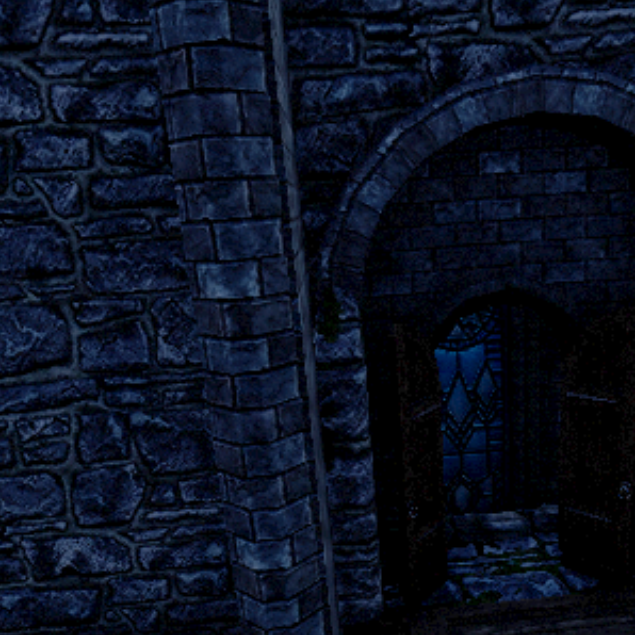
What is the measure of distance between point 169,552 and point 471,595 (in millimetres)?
2775

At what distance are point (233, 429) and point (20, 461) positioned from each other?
2765 mm

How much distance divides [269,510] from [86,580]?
2.88m

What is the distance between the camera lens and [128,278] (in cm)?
532

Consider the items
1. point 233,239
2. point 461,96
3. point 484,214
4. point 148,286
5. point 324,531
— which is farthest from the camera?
point 484,214

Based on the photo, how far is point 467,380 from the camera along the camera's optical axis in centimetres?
841

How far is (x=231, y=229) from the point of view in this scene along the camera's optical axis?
3431mm

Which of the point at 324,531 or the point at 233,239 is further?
the point at 324,531

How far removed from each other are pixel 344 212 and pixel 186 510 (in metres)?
2.69

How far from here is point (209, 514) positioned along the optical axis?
557 centimetres

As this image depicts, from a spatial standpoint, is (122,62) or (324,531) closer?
(324,531)

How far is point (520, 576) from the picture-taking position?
622 centimetres

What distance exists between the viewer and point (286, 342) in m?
3.62

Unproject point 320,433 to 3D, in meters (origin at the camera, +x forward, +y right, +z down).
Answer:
(4.95, 0.04, 0.88)

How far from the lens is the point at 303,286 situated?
442 cm

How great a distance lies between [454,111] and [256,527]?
319cm

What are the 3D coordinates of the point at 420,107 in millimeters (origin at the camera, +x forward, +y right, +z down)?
(5052, 768, -1435)

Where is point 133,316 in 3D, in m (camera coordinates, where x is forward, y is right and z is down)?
(5.36, -1.34, 0.05)

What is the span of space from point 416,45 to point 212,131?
2.28m

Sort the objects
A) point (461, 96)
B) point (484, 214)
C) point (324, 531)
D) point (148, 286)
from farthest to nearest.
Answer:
point (484, 214) > point (148, 286) > point (461, 96) > point (324, 531)

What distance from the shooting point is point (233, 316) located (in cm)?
349

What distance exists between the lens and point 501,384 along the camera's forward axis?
841 centimetres

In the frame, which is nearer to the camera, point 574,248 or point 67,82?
point 67,82
